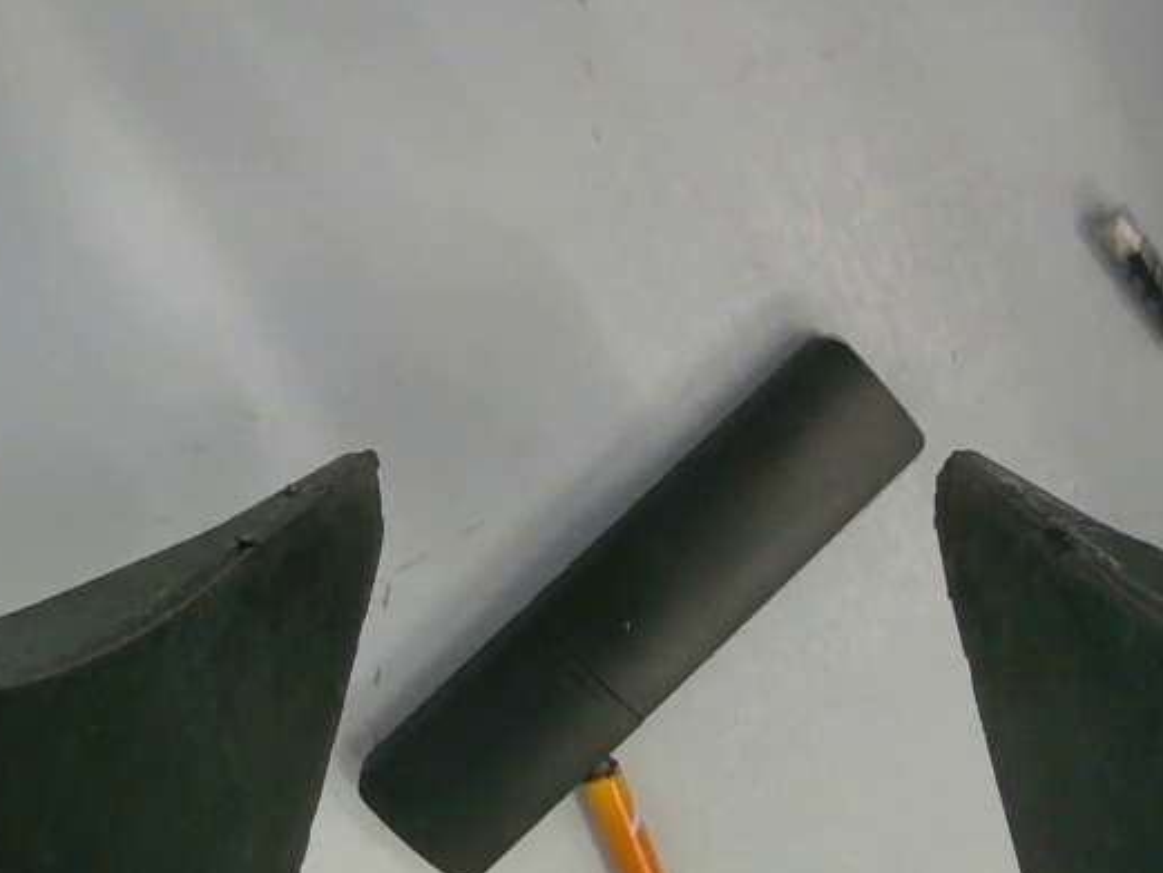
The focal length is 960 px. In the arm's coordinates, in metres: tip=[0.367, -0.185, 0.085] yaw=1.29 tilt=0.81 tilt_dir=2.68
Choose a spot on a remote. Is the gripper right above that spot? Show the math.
Remote: pixel (690, 559)
Where the gripper would land: (606, 408)
Offset right in the picture ≈ 0.017 m
Offset up in the picture ≈ -0.034 m
Picture right, in the arm's axes = (cos(yaw), sin(yaw)) = (cos(1.29), sin(1.29)) = (0.277, 0.961)
Picture up, in the arm's axes = (-sin(yaw), cos(yaw)) = (-0.961, 0.277)
Move = offset right · picture right + offset up · picture up = 0.017 · (0.277, 0.961) + (-0.034) · (-0.961, 0.277) = (0.037, 0.007) m
New position = tip + move = (0.367, -0.185) + (0.037, 0.007) = (0.404, -0.178) m
Length of the move = √(0.037² + 0.007²) = 0.038 m
Lined up (within 0.02 m)? 0.038 ≥ 0.02, so no
